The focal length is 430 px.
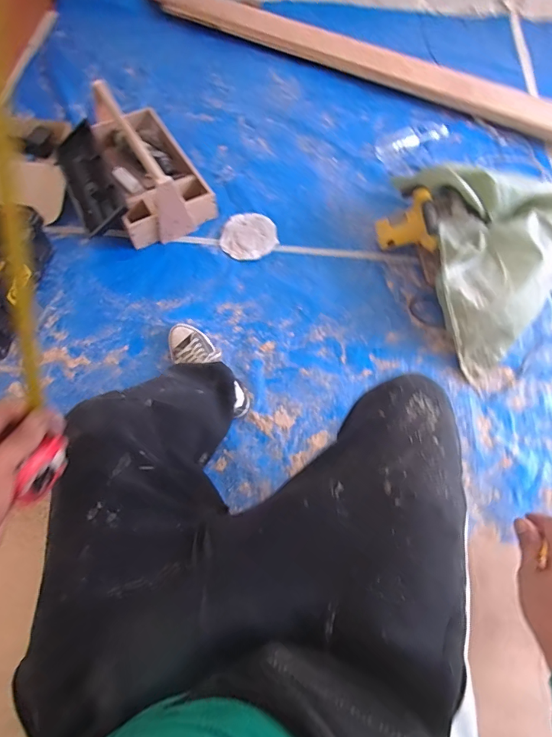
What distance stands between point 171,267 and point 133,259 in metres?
0.121

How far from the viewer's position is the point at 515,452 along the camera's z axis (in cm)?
102.3

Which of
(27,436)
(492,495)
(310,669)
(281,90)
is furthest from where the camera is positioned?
(281,90)

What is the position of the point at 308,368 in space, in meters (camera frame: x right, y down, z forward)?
(0.085, -0.001, 1.120)

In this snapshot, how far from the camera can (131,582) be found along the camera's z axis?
0.470 meters

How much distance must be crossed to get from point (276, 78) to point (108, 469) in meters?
1.611

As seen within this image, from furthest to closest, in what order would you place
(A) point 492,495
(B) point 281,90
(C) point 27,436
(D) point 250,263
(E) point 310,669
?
(B) point 281,90, (D) point 250,263, (A) point 492,495, (C) point 27,436, (E) point 310,669

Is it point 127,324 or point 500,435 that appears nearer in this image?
point 500,435

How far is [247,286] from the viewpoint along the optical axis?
123.4 cm

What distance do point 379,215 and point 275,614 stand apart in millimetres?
1189

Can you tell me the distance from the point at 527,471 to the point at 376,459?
72.4 centimetres

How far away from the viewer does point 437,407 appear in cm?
49.3

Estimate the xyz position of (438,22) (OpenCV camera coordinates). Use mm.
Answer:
(657, -1394, 1738)

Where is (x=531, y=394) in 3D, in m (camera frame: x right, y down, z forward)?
(0.642, 0.066, 1.085)

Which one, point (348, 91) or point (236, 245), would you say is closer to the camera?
point (236, 245)

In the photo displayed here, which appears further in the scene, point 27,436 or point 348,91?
point 348,91

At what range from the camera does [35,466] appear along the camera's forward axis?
421 millimetres

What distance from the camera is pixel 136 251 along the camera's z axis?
4.148ft

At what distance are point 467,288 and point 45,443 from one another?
0.959m

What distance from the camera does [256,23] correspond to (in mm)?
1661

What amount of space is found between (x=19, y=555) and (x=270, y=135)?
1.414 metres

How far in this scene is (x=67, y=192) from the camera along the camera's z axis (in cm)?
129.0

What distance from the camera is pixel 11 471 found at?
39.3cm
